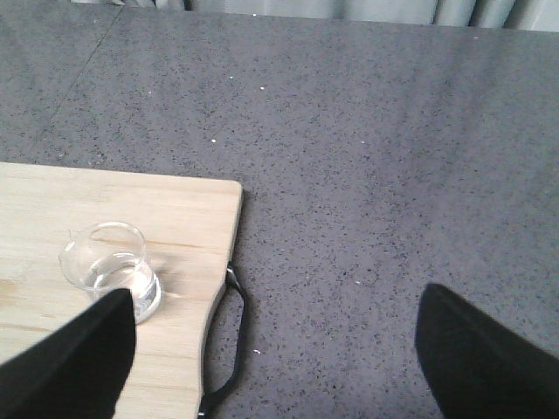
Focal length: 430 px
The distance from the gripper fingertips to the black handle is what? Report lengths in centimeters. Answer in a sentence. Answer: It measures 18.4 centimeters.
From the jaws, how far left or right is the wooden board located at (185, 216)? Report lengths in centimeters. Answer in a sentence. Answer: My estimate is 7.8 centimeters to the left.
From where this photo was taken, how far away is the wooden board? Report lengths in centimeters. Answer in a sentence. Answer: Its depth is about 35.5 centimeters.
